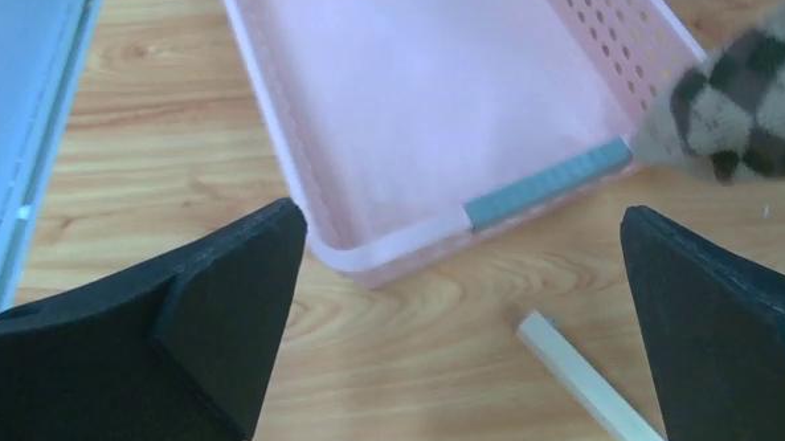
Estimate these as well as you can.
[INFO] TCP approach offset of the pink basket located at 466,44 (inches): 8.5
